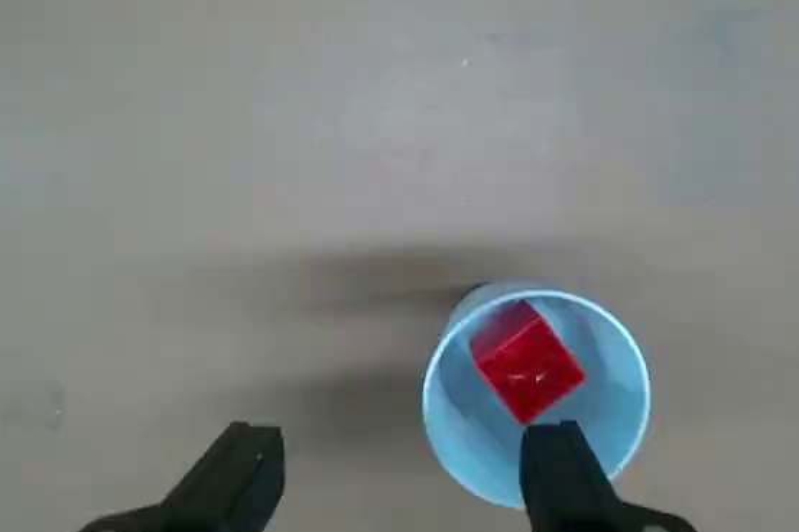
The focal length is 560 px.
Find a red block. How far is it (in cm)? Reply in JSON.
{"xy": [522, 360], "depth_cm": 21.1}
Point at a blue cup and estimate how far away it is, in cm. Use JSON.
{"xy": [474, 434], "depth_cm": 22.2}
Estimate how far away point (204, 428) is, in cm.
26.7
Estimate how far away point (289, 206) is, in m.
0.26
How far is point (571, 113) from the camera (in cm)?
25.4
